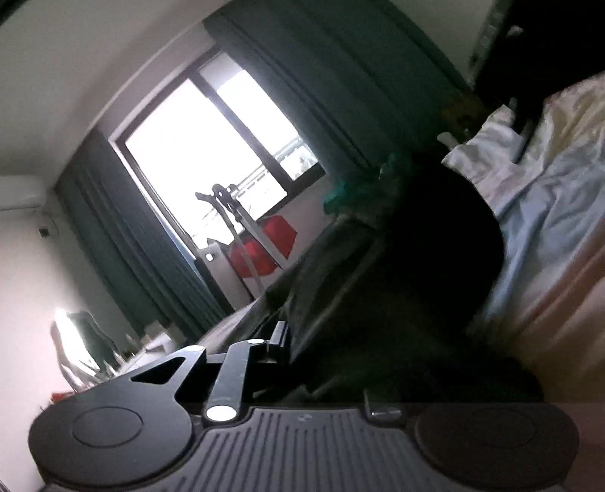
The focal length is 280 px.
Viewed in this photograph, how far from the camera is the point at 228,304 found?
4.132 feet

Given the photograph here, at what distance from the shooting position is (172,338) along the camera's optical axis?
1809mm

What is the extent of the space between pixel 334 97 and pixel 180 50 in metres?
1.272

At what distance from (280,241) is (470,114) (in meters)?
1.316

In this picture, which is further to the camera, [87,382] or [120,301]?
[120,301]

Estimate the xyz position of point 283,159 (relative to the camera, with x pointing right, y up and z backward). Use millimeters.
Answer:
(-152, 740, -1887)

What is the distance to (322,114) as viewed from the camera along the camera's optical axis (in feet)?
5.118

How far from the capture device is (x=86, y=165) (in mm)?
1689

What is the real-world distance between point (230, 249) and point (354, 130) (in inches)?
40.25

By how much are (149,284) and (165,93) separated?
5.078ft

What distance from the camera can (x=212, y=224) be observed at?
6.683ft

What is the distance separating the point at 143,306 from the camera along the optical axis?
1.878 meters

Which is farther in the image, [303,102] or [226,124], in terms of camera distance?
[226,124]

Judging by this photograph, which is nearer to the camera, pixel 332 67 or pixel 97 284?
pixel 332 67

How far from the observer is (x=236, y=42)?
1.465 m

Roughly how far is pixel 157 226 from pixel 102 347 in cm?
95.5

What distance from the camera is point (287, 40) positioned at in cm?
145.2

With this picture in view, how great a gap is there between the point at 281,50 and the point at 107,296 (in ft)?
7.475

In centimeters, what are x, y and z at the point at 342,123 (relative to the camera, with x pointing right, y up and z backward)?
(22.9, 86.5, -156.2)

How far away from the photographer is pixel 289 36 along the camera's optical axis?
144.2cm

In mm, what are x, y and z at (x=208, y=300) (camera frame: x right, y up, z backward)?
(-660, -243, -1829)
